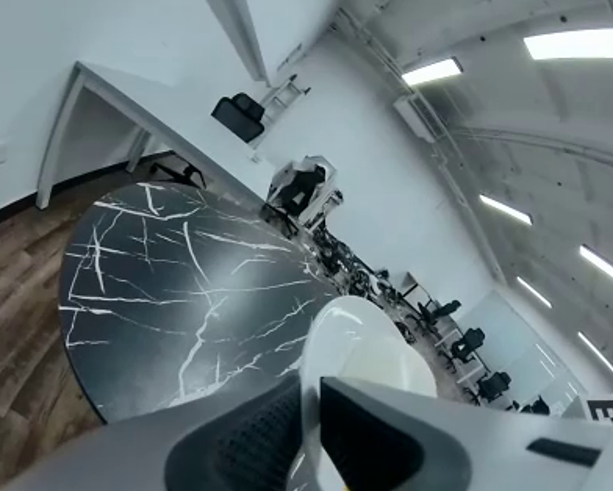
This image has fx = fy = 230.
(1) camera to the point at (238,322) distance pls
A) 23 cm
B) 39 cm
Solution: B
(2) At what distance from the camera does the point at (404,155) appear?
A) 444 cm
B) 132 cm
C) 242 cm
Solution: A
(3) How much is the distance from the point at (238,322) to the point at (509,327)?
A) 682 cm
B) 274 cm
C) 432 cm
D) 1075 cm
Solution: A
